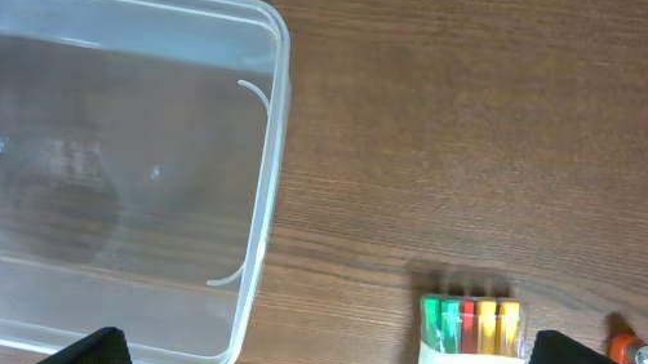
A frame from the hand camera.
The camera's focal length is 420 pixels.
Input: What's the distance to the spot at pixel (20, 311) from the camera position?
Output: 30.9 cm
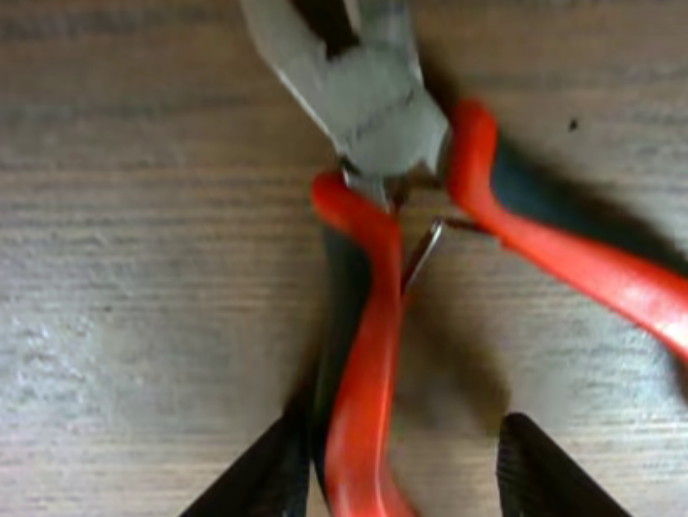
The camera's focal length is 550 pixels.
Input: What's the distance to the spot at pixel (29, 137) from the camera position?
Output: 7.7 cm
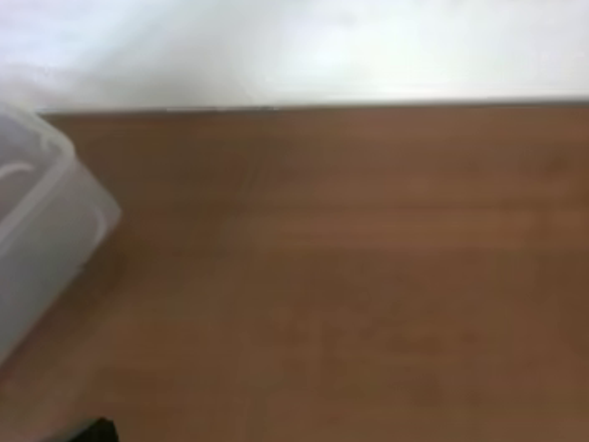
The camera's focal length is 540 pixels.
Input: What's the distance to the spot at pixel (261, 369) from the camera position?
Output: 41.8 cm
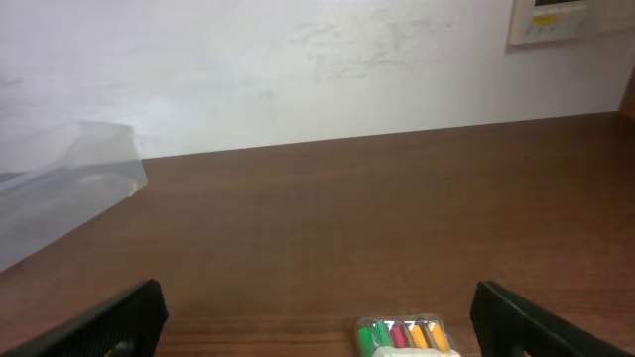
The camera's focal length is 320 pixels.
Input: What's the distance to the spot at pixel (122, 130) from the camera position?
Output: 51.1 cm
